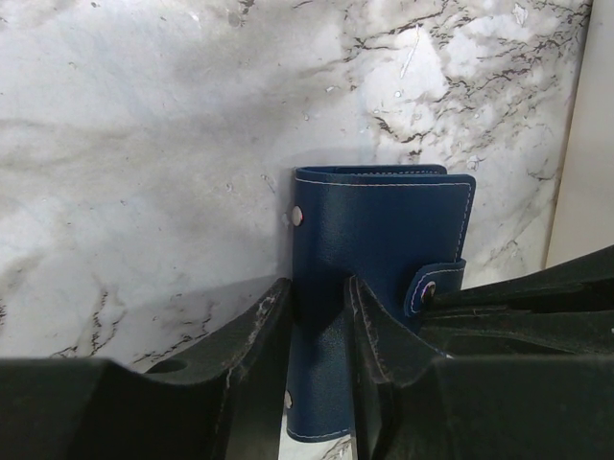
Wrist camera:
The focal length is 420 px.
Input: Looking at this photo, what's the depth of the spot at pixel column 4, row 327?
Output: 112 mm
Input: Which object has the greater depth, the spot at pixel column 440, row 126 or the spot at pixel column 261, row 209?
Output: The spot at pixel column 440, row 126
Input: What's the distance to the spot at pixel column 373, row 41 from the camera position?
Output: 145 mm
